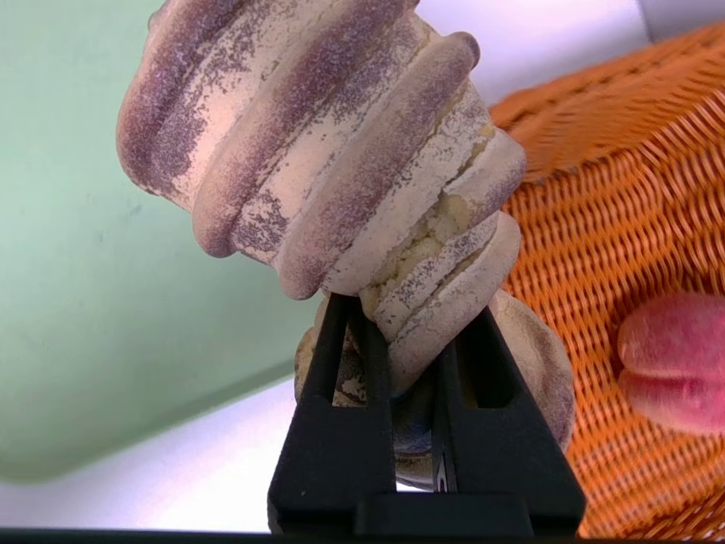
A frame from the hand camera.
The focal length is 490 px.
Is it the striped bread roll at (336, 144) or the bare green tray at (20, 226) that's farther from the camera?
The bare green tray is deeper.
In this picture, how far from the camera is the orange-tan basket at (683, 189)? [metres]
I'd say 0.284 m.
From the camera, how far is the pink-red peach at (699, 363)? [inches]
It's roughly 9.0 in from the lens.
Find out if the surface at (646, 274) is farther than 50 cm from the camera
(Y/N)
N
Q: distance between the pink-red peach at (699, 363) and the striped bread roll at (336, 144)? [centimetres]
roughly 22.8 cm
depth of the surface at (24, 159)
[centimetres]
Somewhere near 23.4 cm.
